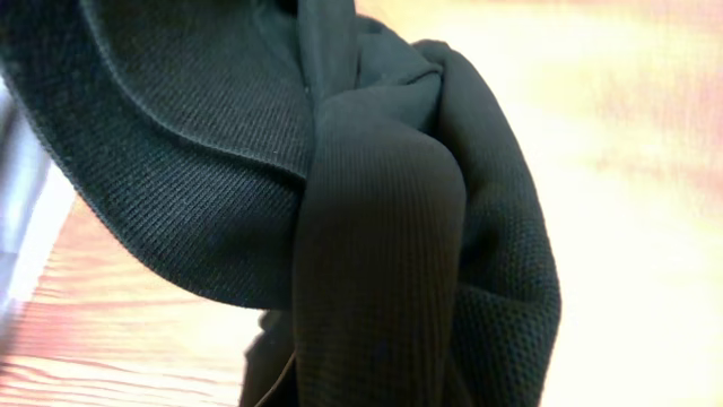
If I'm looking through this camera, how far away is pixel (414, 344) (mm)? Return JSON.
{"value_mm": 76}
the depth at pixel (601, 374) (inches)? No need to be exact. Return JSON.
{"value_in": 12}
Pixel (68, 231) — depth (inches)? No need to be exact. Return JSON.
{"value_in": 12}
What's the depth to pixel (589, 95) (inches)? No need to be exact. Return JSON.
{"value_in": 13}
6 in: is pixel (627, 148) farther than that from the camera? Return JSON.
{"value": true}
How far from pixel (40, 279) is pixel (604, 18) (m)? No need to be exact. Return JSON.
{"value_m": 0.55}
